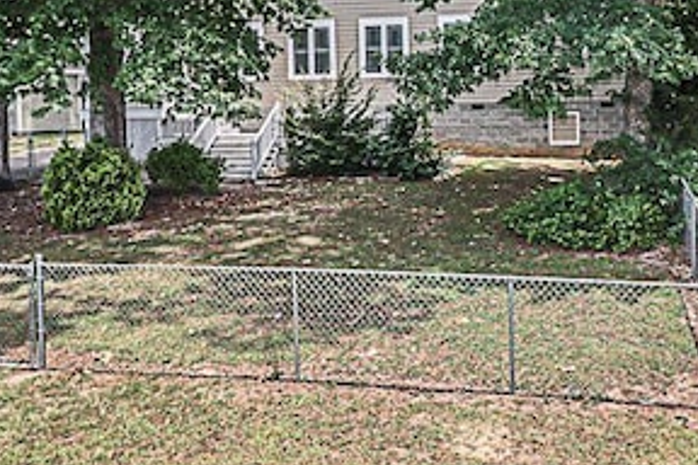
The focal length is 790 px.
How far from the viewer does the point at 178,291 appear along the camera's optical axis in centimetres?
955

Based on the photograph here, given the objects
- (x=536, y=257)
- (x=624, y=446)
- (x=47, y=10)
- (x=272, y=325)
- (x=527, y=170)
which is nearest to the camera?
(x=624, y=446)

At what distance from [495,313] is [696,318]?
2.02 m

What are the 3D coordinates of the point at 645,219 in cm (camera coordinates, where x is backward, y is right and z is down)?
(-1057, 412, -17)

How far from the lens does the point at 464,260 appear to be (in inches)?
404

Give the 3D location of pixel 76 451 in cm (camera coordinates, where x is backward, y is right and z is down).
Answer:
(-586, -180, 145)

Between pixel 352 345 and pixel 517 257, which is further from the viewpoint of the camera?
pixel 517 257

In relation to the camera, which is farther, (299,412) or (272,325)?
(272,325)

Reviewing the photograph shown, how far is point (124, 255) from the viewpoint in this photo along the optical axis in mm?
11616

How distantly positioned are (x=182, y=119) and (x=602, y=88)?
10.4 meters

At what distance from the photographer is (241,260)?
36.2 ft

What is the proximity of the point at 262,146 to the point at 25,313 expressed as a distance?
407 inches

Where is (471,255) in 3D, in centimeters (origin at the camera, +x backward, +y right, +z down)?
(-1050, 165, 30)

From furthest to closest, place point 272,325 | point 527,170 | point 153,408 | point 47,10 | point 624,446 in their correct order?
point 527,170 > point 47,10 > point 272,325 > point 153,408 > point 624,446

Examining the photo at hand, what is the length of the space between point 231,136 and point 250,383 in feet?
46.1

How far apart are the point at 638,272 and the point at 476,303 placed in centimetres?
232

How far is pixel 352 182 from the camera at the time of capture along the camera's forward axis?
16785 mm

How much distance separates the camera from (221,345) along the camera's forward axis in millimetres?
7780

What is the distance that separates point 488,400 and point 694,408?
1.54 meters

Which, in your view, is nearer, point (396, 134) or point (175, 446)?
point (175, 446)

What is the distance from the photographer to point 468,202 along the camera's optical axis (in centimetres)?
1417

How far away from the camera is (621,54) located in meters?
9.41

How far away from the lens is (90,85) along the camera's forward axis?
13746mm
